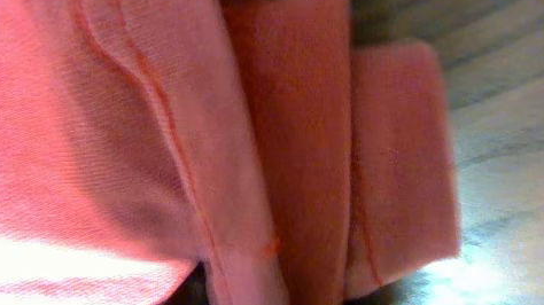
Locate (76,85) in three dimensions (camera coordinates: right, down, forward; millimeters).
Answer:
(-35, -12, 65)

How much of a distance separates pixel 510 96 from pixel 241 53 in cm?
5.0

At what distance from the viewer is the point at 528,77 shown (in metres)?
0.067

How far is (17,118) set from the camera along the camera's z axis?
0.225 ft

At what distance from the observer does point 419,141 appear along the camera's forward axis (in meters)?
0.072

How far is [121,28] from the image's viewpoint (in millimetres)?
60

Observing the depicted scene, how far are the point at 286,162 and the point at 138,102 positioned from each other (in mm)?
30

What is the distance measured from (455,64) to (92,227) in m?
0.077

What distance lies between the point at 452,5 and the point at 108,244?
0.262ft

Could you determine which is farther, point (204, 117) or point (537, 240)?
point (537, 240)

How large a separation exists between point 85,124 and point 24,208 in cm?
2.5

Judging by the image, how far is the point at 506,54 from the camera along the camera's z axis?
6.5 cm

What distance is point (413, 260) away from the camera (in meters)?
0.083

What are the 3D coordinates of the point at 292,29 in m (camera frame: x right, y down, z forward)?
(0.003, -0.021, 0.063)

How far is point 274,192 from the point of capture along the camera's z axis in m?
0.074

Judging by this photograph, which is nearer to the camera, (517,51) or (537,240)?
(517,51)

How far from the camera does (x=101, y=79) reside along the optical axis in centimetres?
6.5

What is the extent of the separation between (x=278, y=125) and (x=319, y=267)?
3.1 cm

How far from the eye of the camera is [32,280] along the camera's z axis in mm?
89

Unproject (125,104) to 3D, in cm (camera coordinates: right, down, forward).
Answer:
(-2.7, -0.9, 6.7)
